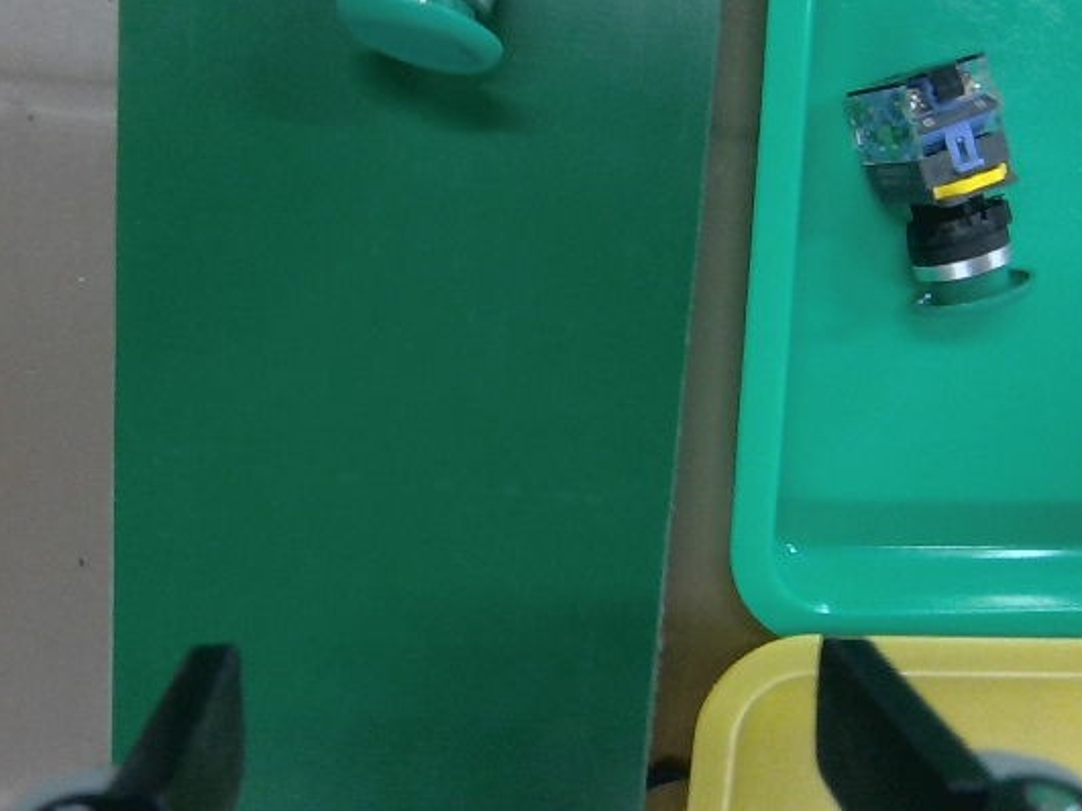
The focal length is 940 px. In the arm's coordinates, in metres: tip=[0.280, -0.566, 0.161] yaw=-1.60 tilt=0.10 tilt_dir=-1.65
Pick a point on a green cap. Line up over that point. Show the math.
Green cap: pixel (416, 21)
Spot straight below the gripper: (468, 510)
Offset right in the image ≈ -0.013 m
Offset up in the image ≈ 0.121 m
Image right, in the arm's axes = (cos(yaw), sin(yaw)) = (cos(-1.60), sin(-1.60)) = (-0.029, -1.000)
Image up, in the arm's axes = (-sin(yaw), cos(yaw)) = (1.000, -0.029)
Move = offset right × image right + offset up × image up = -0.013 × (-0.029, -1.000) + 0.121 × (1.000, -0.029) = (0.121, 0.009) m
Goal = tip + move = (0.280, -0.566) + (0.121, 0.009) = (0.401, -0.557) m
Length of the move = √(0.121² + 0.009²) = 0.121 m
Lined up to begin with (within 0.02 m)? 0.121 ≥ 0.02, so no
